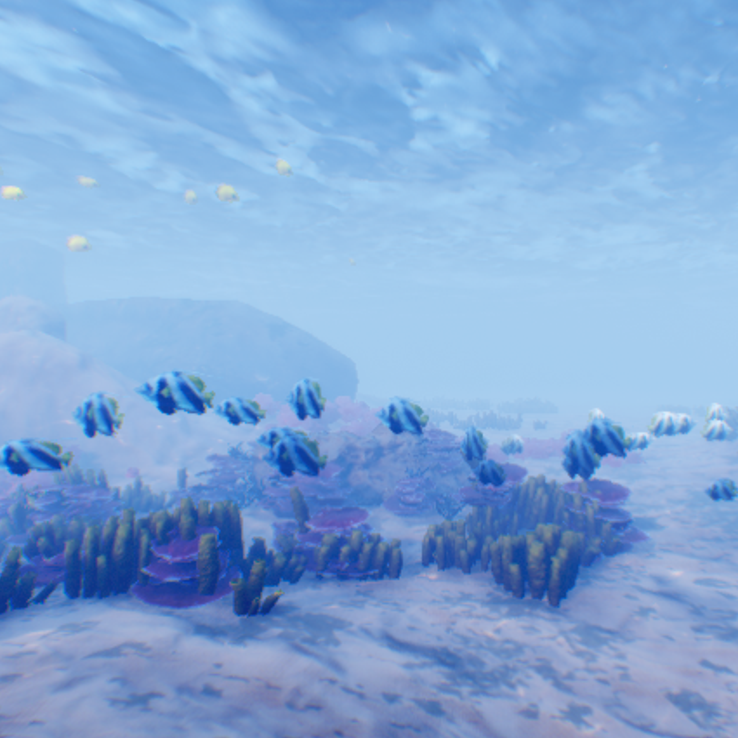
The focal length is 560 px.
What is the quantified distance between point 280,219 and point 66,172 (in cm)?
1192

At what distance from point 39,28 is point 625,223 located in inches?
1264

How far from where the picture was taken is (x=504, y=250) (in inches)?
1761

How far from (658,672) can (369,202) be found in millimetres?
30576

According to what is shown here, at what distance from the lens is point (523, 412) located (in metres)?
34.4

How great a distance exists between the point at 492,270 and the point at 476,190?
2447cm

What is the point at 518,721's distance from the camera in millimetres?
4200

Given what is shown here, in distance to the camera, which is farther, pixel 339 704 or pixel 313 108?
pixel 313 108

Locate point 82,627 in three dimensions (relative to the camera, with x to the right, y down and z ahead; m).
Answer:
(-2.37, 2.18, 5.01)

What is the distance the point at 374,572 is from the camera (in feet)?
25.3

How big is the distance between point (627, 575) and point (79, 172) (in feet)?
102

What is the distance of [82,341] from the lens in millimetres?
30950

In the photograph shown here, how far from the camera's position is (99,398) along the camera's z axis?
7.11m

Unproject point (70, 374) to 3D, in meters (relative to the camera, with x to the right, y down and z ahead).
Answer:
(-8.63, 0.15, 17.57)

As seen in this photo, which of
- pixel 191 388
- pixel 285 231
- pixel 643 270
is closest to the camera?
pixel 191 388

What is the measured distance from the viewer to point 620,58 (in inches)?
655

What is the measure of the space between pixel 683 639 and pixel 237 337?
80.7ft

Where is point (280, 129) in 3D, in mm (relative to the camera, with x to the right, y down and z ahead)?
(-3437, -9766, 23252)

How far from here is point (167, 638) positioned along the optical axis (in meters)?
4.79

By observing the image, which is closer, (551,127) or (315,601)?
(315,601)

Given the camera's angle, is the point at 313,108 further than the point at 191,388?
Yes

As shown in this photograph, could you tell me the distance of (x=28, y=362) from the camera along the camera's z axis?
682 inches

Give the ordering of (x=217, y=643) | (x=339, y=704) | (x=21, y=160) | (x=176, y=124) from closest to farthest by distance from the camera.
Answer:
1. (x=339, y=704)
2. (x=217, y=643)
3. (x=176, y=124)
4. (x=21, y=160)
